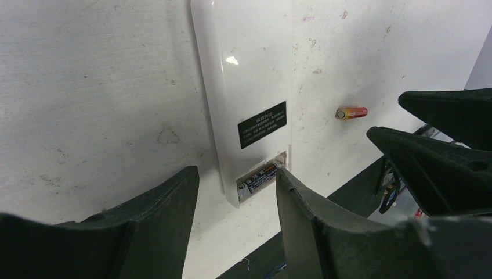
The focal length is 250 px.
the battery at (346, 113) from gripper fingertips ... 136 mm
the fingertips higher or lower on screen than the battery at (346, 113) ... lower
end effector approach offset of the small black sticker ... 17 mm
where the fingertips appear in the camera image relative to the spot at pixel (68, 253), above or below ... above
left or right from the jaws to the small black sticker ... right
